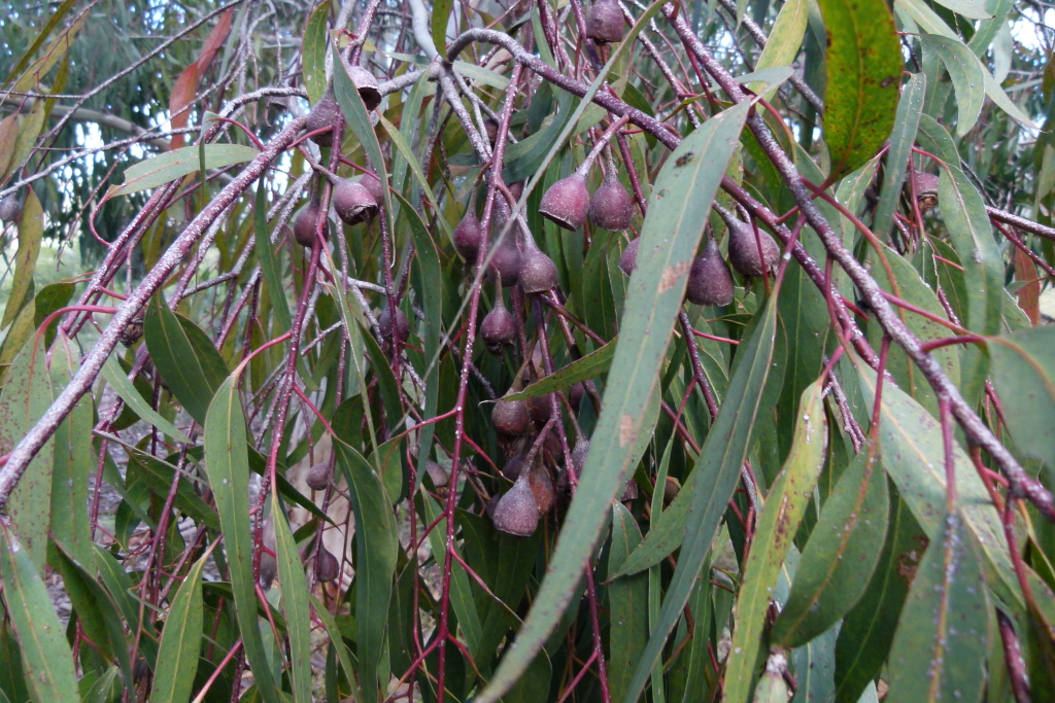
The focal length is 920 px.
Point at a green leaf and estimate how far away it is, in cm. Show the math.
Position in the image: (928, 481)
Edge pixels: (859, 366), (1021, 601)
Apparent size = √((1021 − 859)² + (601 − 366)²) = 285 px
Physical size ≈ 5.3 cm
Distance from the camera = focal length × physical size ÷ apparent size = 920 × 5.3 ÷ 285 = 17.1 cm
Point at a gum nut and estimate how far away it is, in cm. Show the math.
Position in the image: (710, 278)
Edge pixels: (710, 237), (710, 304)
Apparent size = 304 − 237 = 67 px
Physical size ≈ 1.5 cm
Distance from the camera = focal length × physical size ÷ apparent size = 920 × 1.5 ÷ 67 = 20.6 cm
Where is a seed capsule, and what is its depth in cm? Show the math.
Position in the image: (517, 510)
Edge pixels: (513, 533), (524, 471)
Apparent size = √((524 − 513)² + (533 − 471)²) = 63 px
Physical size ≈ 1.6 cm
Distance from the camera = focal length × physical size ÷ apparent size = 920 × 1.6 ÷ 63 = 23.4 cm
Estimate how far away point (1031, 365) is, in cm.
14.7
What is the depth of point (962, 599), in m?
0.15
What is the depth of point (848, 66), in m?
0.18
